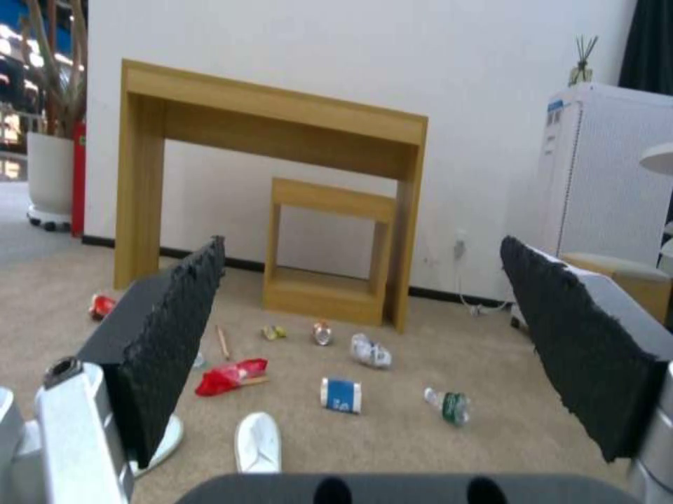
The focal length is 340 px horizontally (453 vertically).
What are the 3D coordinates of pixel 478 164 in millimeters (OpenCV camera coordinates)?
(911, -423, 2155)

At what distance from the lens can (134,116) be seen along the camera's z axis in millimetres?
1471

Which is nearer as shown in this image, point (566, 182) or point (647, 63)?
point (566, 182)

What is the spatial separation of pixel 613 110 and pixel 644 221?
0.438 meters

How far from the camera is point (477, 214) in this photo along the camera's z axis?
7.209 ft

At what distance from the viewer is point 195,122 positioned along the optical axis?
1747 millimetres

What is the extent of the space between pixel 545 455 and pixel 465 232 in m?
1.400

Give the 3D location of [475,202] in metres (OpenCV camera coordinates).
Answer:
(0.906, -0.240, 2.187)

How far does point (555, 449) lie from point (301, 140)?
1.458 m

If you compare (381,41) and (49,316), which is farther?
(381,41)

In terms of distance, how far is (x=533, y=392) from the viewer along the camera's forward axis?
1.265 meters

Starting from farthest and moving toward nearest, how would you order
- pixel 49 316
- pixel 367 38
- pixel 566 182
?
pixel 367 38 → pixel 566 182 → pixel 49 316

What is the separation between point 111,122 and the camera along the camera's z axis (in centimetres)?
198.6

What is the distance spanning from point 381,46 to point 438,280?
1168 mm

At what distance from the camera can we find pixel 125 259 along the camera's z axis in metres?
1.508

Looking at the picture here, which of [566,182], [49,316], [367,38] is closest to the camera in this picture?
[49,316]

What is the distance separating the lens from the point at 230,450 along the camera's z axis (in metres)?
0.770

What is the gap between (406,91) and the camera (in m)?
2.062

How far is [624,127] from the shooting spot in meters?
1.562

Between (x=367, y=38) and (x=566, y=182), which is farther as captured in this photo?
(x=367, y=38)

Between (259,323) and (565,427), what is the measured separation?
1.153m

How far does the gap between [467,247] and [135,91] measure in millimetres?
1961

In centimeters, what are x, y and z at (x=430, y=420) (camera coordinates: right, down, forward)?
(27.7, 37.9, 99.7)
